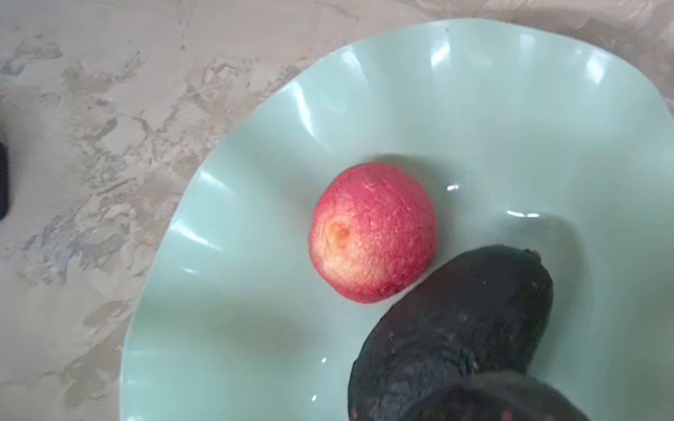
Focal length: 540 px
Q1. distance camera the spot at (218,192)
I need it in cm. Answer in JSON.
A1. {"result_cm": 24.7}

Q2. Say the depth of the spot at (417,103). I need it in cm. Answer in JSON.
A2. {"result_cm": 23.4}

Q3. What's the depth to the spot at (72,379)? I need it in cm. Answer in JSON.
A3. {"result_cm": 33.7}

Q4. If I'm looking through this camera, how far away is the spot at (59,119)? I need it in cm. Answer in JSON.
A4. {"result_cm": 42.7}

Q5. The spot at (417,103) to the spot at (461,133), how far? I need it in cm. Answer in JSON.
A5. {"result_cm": 2.2}

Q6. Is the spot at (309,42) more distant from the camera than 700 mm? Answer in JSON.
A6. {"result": false}

